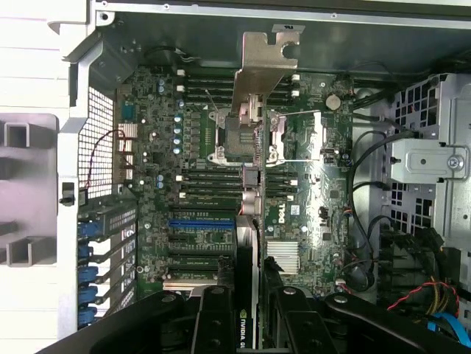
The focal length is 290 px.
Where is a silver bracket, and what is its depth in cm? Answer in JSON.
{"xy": [422, 161], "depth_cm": 31.3}
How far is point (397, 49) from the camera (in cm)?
30.0
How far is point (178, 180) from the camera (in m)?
0.37
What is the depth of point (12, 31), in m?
0.39
